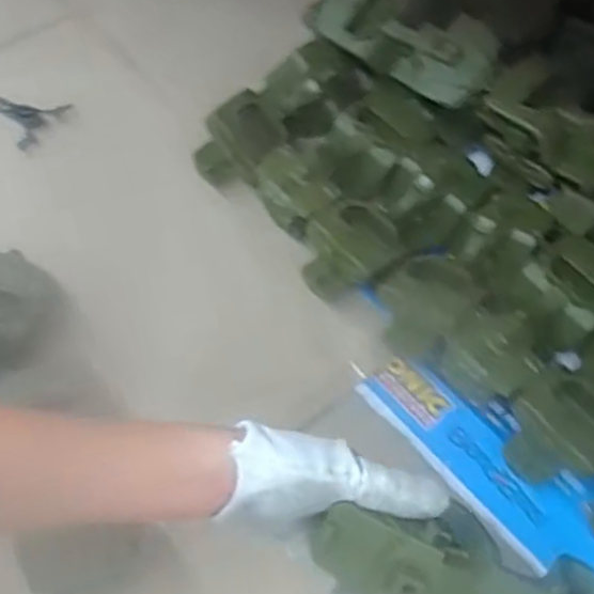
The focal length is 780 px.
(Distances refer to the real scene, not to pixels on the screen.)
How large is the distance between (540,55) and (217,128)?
0.29 metres

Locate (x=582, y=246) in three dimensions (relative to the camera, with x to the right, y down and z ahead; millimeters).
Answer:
(247, -44, 692)

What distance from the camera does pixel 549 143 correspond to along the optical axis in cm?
70.2

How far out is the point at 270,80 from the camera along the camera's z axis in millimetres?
796

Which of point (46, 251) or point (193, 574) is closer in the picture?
point (193, 574)

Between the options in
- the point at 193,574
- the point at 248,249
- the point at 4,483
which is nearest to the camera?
the point at 4,483

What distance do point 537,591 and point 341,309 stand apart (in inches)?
12.43

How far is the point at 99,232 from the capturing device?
2.559 feet

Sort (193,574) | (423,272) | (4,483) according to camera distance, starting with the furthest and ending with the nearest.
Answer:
1. (423,272)
2. (193,574)
3. (4,483)

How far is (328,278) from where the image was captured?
0.70 metres

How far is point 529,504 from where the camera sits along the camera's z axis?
2.068 ft

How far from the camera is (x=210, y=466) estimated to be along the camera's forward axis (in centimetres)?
43.3

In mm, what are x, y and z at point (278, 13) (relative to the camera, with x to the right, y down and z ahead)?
(-21, -308, 857)

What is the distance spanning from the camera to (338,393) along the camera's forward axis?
0.67 meters

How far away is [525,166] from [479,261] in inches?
4.13

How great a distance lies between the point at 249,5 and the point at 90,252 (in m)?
0.34

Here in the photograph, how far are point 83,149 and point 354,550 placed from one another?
1.742ft

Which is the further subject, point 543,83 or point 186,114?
point 186,114

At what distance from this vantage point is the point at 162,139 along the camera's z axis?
2.502 feet

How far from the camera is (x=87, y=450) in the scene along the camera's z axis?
0.42 m

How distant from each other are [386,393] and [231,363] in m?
0.14

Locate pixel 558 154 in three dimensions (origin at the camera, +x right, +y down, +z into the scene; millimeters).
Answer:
(230, -126, 704)

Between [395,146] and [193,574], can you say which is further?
[395,146]
